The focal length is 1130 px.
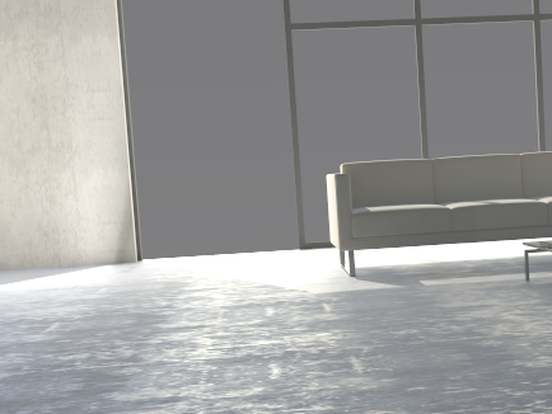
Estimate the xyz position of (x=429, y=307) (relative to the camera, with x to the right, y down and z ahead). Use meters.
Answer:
(0.66, 0.43, 4.80)

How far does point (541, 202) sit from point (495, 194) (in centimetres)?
61

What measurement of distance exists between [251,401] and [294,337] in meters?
1.17

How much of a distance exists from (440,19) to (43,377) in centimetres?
597

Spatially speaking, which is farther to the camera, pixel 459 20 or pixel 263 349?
pixel 459 20

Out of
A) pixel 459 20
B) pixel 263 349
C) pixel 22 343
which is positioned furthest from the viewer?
pixel 459 20

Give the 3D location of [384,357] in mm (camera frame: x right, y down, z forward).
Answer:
(351, 488, 3620)

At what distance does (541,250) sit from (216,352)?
2284 millimetres

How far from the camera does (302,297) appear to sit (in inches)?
218

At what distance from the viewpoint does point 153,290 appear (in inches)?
254

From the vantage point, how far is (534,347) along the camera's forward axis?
11.8 feet

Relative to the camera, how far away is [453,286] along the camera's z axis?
18.3 feet

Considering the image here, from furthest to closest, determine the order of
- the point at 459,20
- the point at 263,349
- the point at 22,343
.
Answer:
1. the point at 459,20
2. the point at 22,343
3. the point at 263,349

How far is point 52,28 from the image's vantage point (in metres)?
8.74

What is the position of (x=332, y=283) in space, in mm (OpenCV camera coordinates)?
(307, 418, 6123)

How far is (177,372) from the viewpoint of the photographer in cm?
363

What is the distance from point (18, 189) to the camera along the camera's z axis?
878cm

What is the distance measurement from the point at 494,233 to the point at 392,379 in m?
3.36

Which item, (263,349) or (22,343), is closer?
(263,349)

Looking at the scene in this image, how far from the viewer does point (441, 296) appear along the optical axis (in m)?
5.19

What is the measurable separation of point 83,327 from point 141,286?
1.75 metres

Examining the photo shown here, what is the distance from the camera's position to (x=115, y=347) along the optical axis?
430cm
